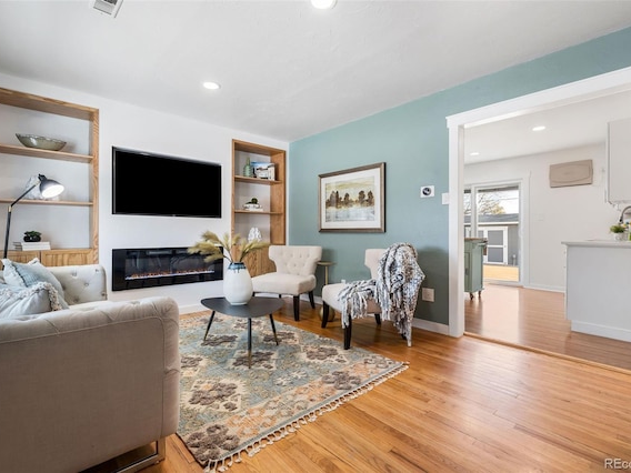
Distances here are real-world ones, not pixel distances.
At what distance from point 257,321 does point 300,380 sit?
1.45 meters

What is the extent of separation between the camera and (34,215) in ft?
10.1

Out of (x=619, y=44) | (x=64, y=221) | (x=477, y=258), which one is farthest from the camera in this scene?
(x=477, y=258)

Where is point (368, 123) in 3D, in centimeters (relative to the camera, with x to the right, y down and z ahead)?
(66, -139, 375)

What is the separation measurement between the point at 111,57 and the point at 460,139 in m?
3.14

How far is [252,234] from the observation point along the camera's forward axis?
128 inches

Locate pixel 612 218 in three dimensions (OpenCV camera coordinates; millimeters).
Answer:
(4857, -300, 4894)

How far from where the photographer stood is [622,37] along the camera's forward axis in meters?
2.08

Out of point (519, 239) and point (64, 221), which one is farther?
point (519, 239)

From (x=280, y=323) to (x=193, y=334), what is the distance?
881mm

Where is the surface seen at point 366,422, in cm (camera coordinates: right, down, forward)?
(27, 98, 161)

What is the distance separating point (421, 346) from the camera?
2.69m

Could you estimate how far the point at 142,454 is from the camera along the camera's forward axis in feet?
4.53

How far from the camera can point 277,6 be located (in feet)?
6.26

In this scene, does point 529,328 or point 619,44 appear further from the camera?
point 529,328

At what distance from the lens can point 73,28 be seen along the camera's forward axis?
2.16 m

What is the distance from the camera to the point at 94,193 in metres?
3.25

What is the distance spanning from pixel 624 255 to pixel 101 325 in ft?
13.1

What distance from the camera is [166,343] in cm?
129

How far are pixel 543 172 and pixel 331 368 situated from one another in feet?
18.7

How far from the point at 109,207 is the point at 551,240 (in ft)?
22.4

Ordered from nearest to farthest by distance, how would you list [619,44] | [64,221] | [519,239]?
[619,44] < [64,221] < [519,239]
